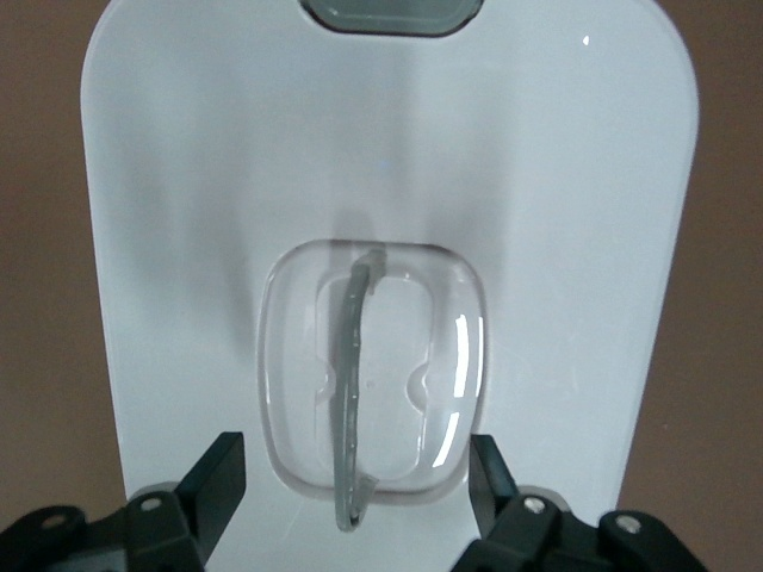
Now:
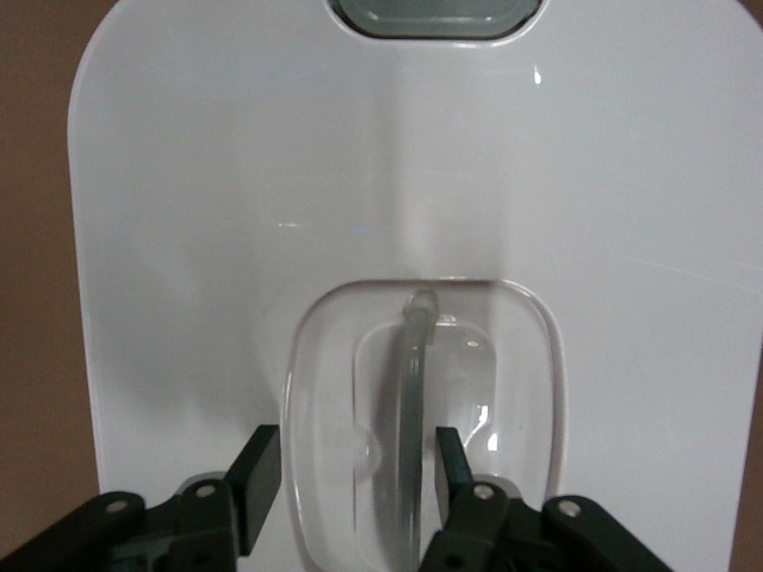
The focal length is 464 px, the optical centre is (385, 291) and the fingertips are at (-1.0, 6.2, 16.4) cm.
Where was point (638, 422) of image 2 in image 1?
[549, 368]
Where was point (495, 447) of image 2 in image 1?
[432, 383]
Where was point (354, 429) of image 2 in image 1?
[316, 360]
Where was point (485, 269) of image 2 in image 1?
[425, 235]
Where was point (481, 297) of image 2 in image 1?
[421, 258]
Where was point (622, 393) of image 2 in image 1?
[537, 343]
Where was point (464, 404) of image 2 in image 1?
[406, 345]
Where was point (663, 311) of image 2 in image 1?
[573, 276]
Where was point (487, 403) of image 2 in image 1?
[425, 345]
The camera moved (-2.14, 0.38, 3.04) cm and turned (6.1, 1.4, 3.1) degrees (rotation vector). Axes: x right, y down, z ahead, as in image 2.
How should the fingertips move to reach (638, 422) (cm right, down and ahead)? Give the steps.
Match in image 1: (549, 368)
Lens distortion: small
Corrected for the turn = (549, 368) rotated by (-6.1, -1.4, -3.1) degrees = (545, 410)
Parallax in x = 545 - 638 = -93 px
Pixels from centre = 545 - 385 = 160 px
Depth = (focal length * move right - pixels from centre * move ahead) / parallax = (464 * (-2.14) - 160 * 3.04) / (-93) = (-992.96 - 486.4) / (-93) = -1479.36 / (-93) = 15.9 cm
Right of the camera ≈ 8.8 cm
Down from the camera ≈ 4.6 cm
Offset = (right, down, depth) - fingertips = (8.8, 4.6, 15.9) - (-1.0, 6.2, 16.4) = (9.8, -1.6, -0.5) cm
Between the fingers? no
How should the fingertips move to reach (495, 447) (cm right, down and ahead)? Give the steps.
Match in image 1: (432, 383)
Lens distortion: small
Corrected for the turn = (432, 383) rotated by (-6.1, -1.4, -3.1) degrees = (428, 433)
Parallax in x = 428 - 495 = -67 px
Pixels from centre = 428 - 385 = 43 px
Depth = (focal length * move right - pixels from centre * move ahead) / parallax = (464 * (-2.14) - 43 * 3.04) / (-67) = (-992.96 - 130.72) / (-67) = -1123.68 / (-67) = 16.8 cm
Right of the camera = (x - centre x) * depth / focal length = (495 - 385) * 16.8 / 464 = 4.0 cm
Down from the camera = (y - centre y) * depth / focal length = (447 - 291) * 16.8 / 464 = 5.6 cm
Offset = (right, down, depth) - fingertips = (4.0, 5.6, 16.8) - (-1.0, 6.2, 16.4) = (5.0, -0.6, 0.4) cm
Between the fingers? no
